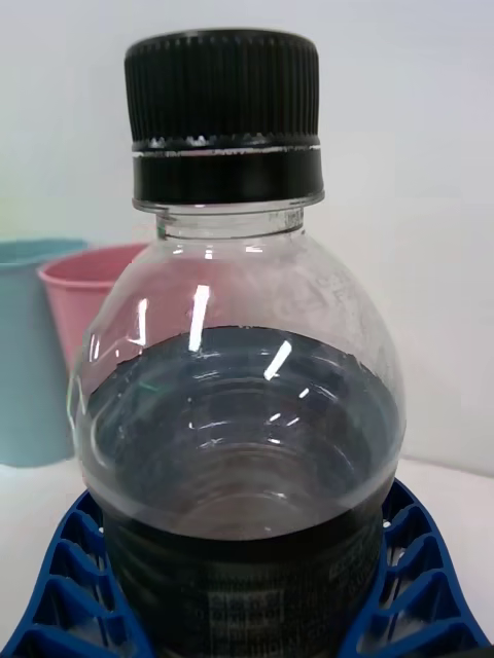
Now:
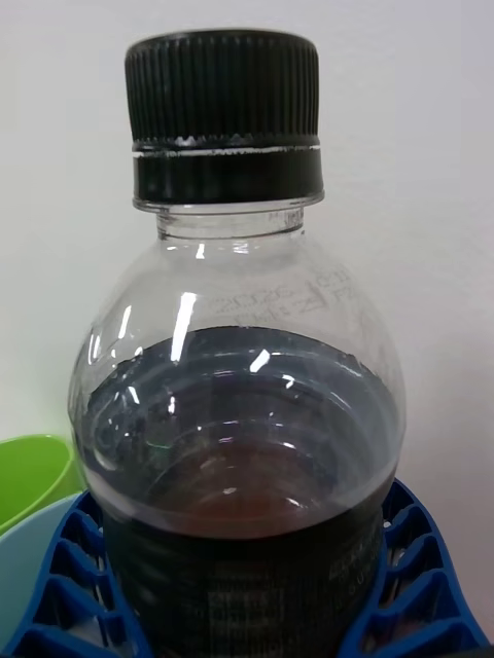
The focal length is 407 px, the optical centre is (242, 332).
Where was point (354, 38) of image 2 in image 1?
out of view
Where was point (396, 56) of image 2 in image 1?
out of view
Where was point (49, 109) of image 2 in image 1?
out of view
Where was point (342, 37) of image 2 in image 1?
out of view
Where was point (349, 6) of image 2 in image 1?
out of view
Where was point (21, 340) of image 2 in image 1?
out of view
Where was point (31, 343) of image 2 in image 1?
out of view
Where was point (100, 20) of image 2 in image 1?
out of view
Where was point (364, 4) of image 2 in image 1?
out of view
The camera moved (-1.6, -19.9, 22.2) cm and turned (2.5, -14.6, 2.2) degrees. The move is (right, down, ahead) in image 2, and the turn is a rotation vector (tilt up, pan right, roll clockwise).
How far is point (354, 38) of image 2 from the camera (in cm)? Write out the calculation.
In image 1: out of view, so can't triangulate
Estimated depth ≈ 24.2 cm
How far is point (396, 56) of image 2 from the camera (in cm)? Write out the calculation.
In image 1: out of view, so can't triangulate
Estimated depth ≈ 23.8 cm
